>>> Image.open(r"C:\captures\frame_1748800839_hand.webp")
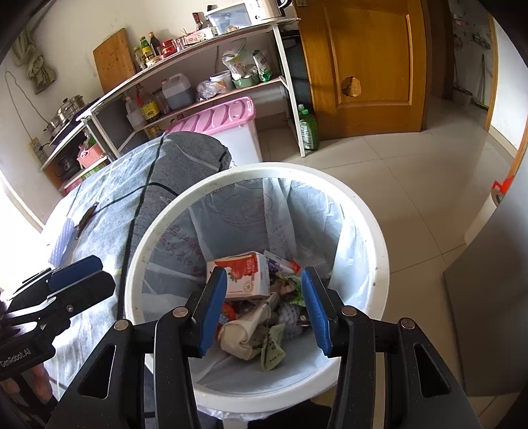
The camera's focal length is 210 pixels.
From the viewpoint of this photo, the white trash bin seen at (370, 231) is fourteen centimetres away.
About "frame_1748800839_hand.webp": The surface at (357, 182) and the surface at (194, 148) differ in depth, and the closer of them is the surface at (194, 148).
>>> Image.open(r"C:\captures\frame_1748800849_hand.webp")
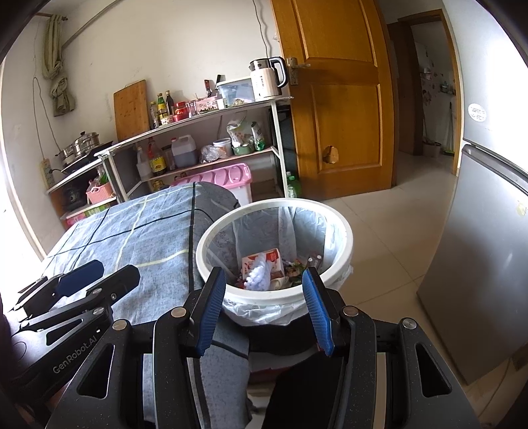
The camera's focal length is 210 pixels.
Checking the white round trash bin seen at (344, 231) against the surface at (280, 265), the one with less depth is the white round trash bin seen at (344, 231).
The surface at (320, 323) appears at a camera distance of eight centimetres.
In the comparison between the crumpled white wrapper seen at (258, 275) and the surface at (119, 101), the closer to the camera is the crumpled white wrapper seen at (258, 275).
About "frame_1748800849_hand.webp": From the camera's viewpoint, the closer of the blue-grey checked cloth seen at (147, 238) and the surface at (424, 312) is the blue-grey checked cloth seen at (147, 238).
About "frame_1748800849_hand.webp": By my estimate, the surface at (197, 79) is one hundred nineteen centimetres from the camera.
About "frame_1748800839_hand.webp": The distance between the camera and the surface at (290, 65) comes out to eighty-eight centimetres.
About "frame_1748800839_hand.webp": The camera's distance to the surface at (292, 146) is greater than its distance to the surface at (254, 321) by ninety-nine centimetres.
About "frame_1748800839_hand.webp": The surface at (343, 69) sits eighty centimetres from the camera.
